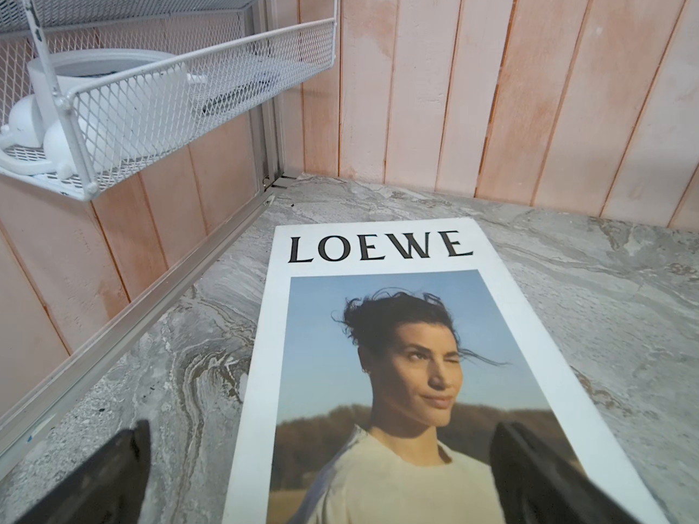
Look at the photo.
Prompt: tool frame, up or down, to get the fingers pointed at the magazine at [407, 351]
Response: down

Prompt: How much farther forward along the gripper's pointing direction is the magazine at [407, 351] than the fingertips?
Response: 9.3 cm

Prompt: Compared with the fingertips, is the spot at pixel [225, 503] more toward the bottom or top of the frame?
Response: bottom

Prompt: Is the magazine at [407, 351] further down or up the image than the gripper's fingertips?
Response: up

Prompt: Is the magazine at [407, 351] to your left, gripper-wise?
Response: no

